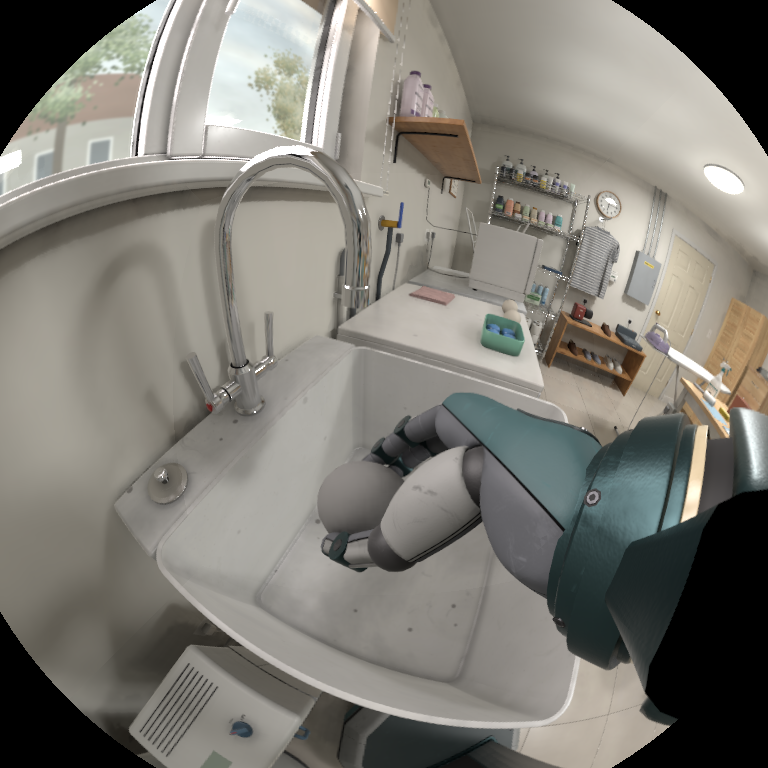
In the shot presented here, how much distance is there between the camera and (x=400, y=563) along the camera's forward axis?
0.279 ft

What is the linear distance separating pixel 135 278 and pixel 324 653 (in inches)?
22.42

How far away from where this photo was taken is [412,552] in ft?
0.268

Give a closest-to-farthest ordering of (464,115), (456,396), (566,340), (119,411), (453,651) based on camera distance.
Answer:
1. (456,396)
2. (119,411)
3. (453,651)
4. (464,115)
5. (566,340)

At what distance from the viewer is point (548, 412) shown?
1.638ft

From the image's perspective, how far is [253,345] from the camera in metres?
0.464

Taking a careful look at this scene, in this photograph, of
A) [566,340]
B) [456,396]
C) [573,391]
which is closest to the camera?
[456,396]

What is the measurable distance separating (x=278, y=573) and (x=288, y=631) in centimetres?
16.1

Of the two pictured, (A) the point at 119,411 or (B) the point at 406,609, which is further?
(B) the point at 406,609

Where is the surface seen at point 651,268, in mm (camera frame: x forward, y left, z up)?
(1641, -2839, 1226)

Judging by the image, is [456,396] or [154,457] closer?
[456,396]

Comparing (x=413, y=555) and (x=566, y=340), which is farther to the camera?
(x=566, y=340)

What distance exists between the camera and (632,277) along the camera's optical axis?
1813 millimetres

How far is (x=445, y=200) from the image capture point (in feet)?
5.154

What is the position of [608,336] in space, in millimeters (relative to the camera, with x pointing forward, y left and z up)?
(2046, -2292, 485)

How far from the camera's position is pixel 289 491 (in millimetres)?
460

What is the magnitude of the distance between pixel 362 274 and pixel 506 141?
3.058 meters

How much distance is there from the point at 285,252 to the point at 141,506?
0.492 m

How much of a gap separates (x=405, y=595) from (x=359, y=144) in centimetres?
109.2

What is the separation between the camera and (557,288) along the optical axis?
2.357 metres

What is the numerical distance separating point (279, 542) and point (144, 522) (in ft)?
0.984

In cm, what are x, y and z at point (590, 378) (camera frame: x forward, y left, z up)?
(243.6, -235.0, 6.3)

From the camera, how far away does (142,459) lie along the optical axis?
272mm
